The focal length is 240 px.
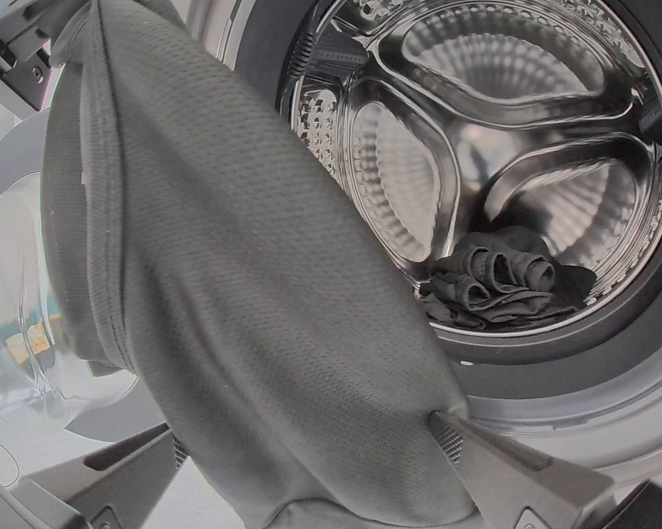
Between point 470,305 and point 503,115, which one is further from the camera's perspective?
point 503,115

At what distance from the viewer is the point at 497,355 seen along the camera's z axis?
0.15m

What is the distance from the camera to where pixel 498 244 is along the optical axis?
206 millimetres

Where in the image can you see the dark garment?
(256, 308)

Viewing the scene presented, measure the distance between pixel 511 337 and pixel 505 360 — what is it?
2.5 centimetres

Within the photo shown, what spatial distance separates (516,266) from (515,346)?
0.233ft

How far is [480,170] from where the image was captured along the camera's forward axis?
30.3 centimetres

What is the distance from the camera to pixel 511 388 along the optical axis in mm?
113

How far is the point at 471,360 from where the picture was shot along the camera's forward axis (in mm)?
157

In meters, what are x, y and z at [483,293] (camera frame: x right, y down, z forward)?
(0.130, 0.022, 0.186)

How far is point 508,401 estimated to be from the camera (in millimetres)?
106

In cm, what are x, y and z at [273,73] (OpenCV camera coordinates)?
(-4.3, -15.6, 16.5)

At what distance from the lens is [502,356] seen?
144 mm

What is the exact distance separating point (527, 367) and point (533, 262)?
9.8cm

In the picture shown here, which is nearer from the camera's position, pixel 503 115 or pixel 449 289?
pixel 449 289

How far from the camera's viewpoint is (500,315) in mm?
173
